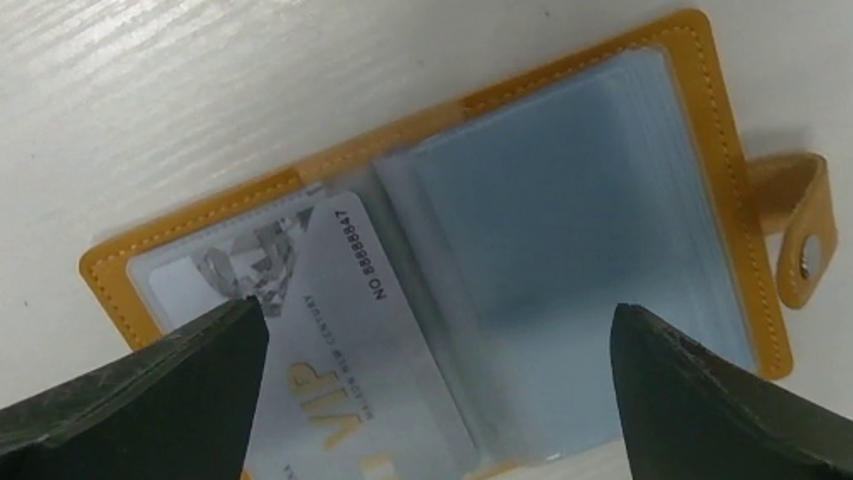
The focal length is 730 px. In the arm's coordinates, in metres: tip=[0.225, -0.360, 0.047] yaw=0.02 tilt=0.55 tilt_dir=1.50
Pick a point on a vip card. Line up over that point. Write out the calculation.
Vip card: pixel (354, 361)
Going straight down, the gripper lands at: (437, 263)
Error right in the image ≈ -0.022 m
Error up in the image ≈ -0.027 m
Image right, in the arm's axes = (cos(yaw), sin(yaw)) = (cos(0.02), sin(0.02)) = (1.000, 0.020)
Image up, in the arm's axes = (-sin(yaw), cos(yaw)) = (-0.020, 1.000)
Move = error right × image right + error up × image up = -0.022 × (1.000, 0.020) + (-0.027) × (-0.020, 1.000) = (-0.021, -0.027) m
Target = tip + move = (0.225, -0.360) + (-0.021, -0.027) = (0.204, -0.387) m
Length of the move = √((-0.021)² + (-0.027)²) = 0.034 m
Lined up already (within 0.02 m)? 0.034 ≥ 0.02, so no
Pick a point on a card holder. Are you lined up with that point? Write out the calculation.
Card holder: pixel (549, 228)
Going straight down, the gripper lands at: (437, 263)
Error right in the image ≈ 0.026 m
Error up in the image ≈ 0.008 m
Image right, in the arm's axes = (cos(yaw), sin(yaw)) = (cos(0.02), sin(0.02)) = (1.000, 0.020)
Image up, in the arm's axes = (-sin(yaw), cos(yaw)) = (-0.020, 1.000)
Move = error right × image right + error up × image up = 0.026 × (1.000, 0.020) + 0.008 × (-0.020, 1.000) = (0.026, 0.009) m
Target = tip + move = (0.225, -0.360) + (0.026, 0.009) = (0.251, -0.351) m
Length of the move = √(0.026² + 0.009²) = 0.028 m
Lined up (within 0.02 m)? 0.028 ≥ 0.02, so no
